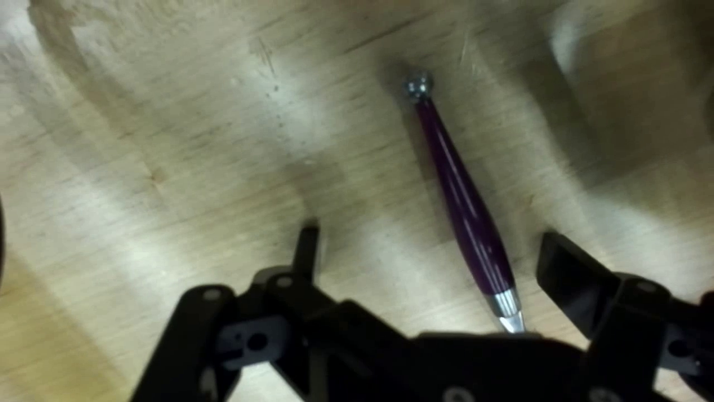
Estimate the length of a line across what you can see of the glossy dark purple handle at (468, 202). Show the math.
True size ≈ 1.2 cm
Endpoints: (448, 211), (481, 197)
Size in the image = √((481 - 448)² + (211 - 197)²) = 36 px
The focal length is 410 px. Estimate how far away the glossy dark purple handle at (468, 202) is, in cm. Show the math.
Distance = focal length · true size / size in the image = 410 · 1.2 / 36 = 13.7 cm
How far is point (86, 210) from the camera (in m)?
0.154
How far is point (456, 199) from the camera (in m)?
0.140
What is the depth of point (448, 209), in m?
0.151
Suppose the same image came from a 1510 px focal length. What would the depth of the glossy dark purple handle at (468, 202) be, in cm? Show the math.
Distance = focal length · true size / size in the image = 1510 · 1.2 / 36 = 50.3 cm
